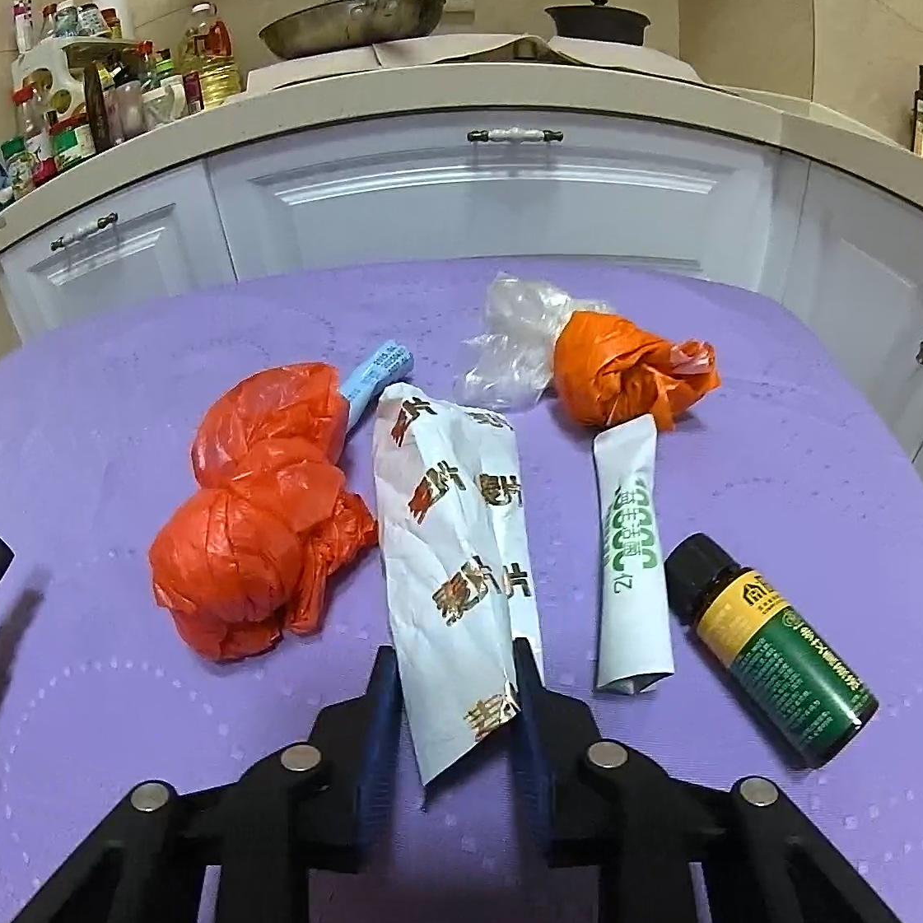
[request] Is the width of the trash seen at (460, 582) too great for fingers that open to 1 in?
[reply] Yep
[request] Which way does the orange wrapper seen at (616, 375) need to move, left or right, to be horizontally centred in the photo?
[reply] Left
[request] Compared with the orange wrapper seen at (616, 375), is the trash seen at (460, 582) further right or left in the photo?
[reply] Left
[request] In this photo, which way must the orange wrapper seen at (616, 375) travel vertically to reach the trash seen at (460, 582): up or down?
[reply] Down
